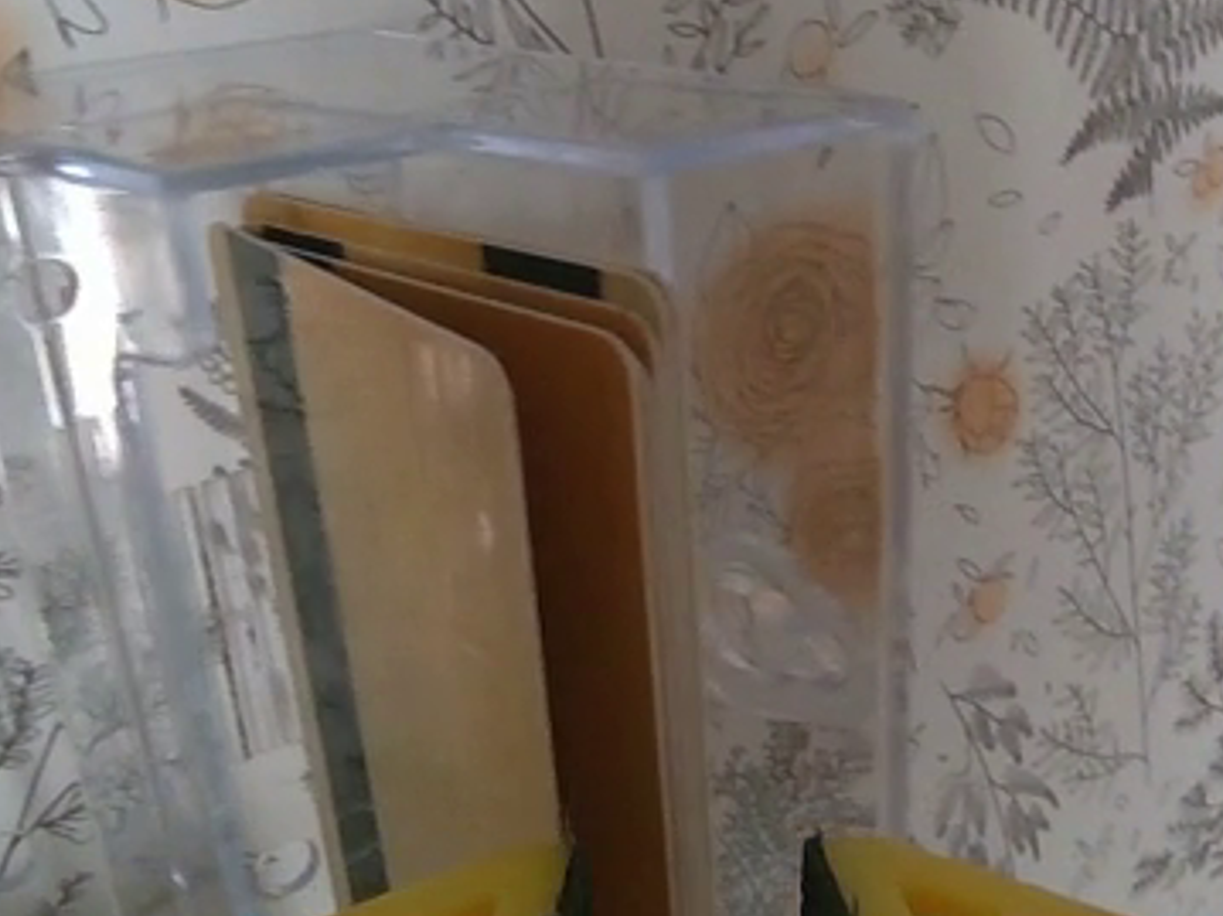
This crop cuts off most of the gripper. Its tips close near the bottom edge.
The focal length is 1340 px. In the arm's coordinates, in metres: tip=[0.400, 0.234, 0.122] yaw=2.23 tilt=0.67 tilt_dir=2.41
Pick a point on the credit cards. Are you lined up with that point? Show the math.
Credit cards: pixel (420, 566)
Going straight down, the gripper lands at: (615, 830)
Error right in the picture ≈ -0.006 m
Error up in the picture ≈ 0.017 m
Picture right, in the arm's axes = (cos(yaw), sin(yaw)) = (cos(2.23), sin(2.23)) = (-0.612, 0.790)
Picture up, in the arm's axes = (-sin(yaw), cos(yaw)) = (-0.790, -0.612)
Move = error right * picture right + error up * picture up = -0.006 * (-0.612, 0.790) + 0.017 * (-0.790, -0.612) = (-0.010, -0.015) m
Target = tip + move = (0.400, 0.234) + (-0.010, -0.015) = (0.390, 0.219) m
Length of the move = sqrt((-0.010)^2 + (-0.015)^2) = 0.018 m
Lined up (within 0.02 m)? 0.018 < 0.02, so yes
